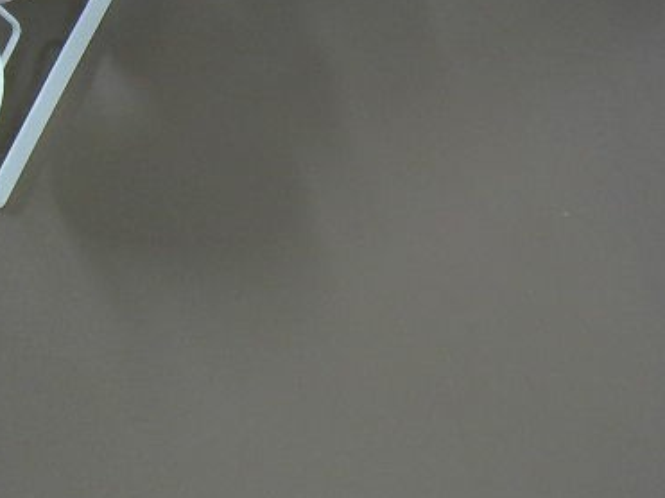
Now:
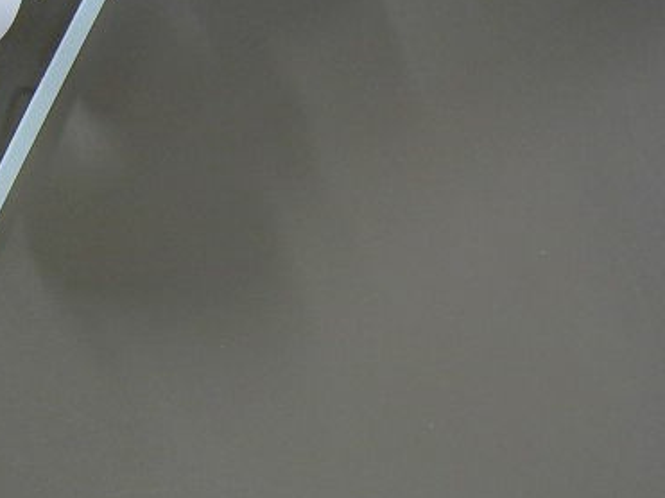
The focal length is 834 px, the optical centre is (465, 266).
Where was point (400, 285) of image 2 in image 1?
[423, 243]
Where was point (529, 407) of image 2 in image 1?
[549, 367]
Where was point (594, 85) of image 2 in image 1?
[620, 49]
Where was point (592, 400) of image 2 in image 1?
[611, 361]
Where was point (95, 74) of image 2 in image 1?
[125, 28]
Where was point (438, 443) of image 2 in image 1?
[457, 400]
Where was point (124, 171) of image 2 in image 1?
[151, 124]
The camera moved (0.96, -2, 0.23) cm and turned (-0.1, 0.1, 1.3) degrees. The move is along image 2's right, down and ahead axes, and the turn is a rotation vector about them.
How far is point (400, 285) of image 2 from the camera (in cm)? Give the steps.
In image 1: (423, 243)
Lens distortion: small
With the camera's turn undone = (423, 243) rotated by (0.1, -0.1, -1.3) degrees = (421, 243)
Parallax in y = 243 - 285 = -42 px
Pixels from centre = 243 - 266 = -23 px
Depth = (focal length * move down - pixels from centre * move ahead) / parallax = (834 * (-2) - (-23) * 0.23) / (-42) = (-1668 - (-5.29)) / (-42) = -1662.71 / (-42) = 39.6 cm
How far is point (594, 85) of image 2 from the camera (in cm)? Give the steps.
In image 1: (620, 49)
Lens distortion: small
With the camera's turn undone = (620, 49) rotated by (0.1, -0.1, -1.3) degrees = (614, 44)
Parallax in y = 44 - 85 = -41 px
Pixels from centre = 44 - 266 = -222 px
Depth = (focal length * move down - pixels from centre * move ahead) / parallax = (834 * (-2) - (-222) * 0.23) / (-41) = (-1668 - (-51.06)) / (-41) = -1616.94 / (-41) = 39.4 cm
